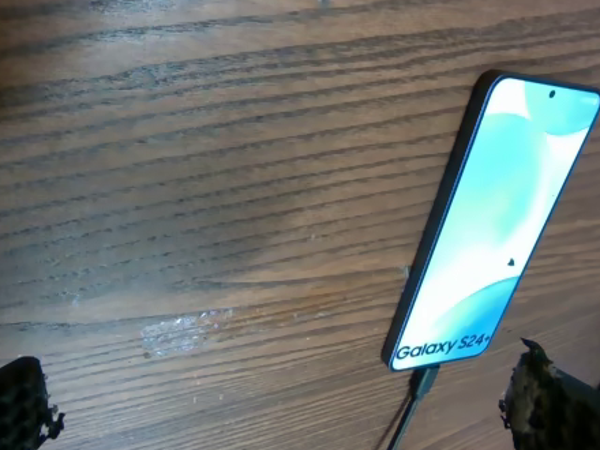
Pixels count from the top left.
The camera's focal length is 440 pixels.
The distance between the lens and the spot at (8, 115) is 11.6 cm.
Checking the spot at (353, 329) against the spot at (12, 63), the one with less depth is the spot at (12, 63).
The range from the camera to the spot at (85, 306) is 15.2 cm.
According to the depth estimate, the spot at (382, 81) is 16.7 cm from the camera.
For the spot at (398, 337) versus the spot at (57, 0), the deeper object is the spot at (398, 337).
